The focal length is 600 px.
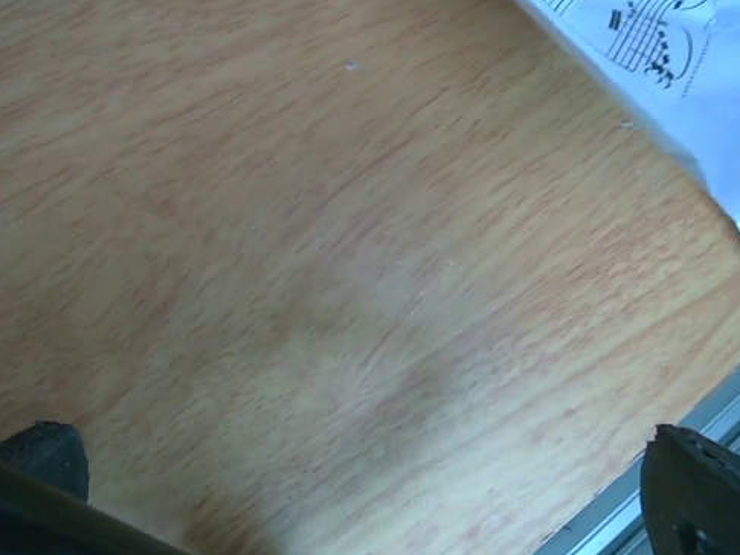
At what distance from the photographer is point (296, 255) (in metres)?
0.112

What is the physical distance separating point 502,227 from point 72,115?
0.282 ft

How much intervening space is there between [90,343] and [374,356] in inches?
2.05

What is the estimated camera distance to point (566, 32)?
0.358 ft

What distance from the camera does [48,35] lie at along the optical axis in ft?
0.302

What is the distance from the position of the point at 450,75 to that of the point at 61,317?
3.39 inches

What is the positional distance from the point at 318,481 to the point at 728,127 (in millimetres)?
100

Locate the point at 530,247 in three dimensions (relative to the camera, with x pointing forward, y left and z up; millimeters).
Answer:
(133, -35, 7)

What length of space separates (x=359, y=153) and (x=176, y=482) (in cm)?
6.9

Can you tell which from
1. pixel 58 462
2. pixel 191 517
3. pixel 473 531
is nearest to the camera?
pixel 58 462

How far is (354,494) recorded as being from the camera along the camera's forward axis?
0.122 m

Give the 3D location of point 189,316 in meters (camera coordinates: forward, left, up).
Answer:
(0.105, 0.032, -0.007)

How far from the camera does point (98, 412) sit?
0.101m

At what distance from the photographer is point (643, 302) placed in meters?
0.147

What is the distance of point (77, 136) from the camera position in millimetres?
95

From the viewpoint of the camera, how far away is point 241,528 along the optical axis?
0.113m

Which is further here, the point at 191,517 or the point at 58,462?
the point at 191,517

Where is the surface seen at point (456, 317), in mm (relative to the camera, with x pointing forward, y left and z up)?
(127, -18, -8)

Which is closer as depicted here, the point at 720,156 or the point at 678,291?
the point at 720,156

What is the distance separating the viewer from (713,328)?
0.158 metres

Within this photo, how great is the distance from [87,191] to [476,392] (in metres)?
0.087

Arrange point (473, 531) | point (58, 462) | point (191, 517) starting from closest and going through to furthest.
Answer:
point (58, 462), point (191, 517), point (473, 531)
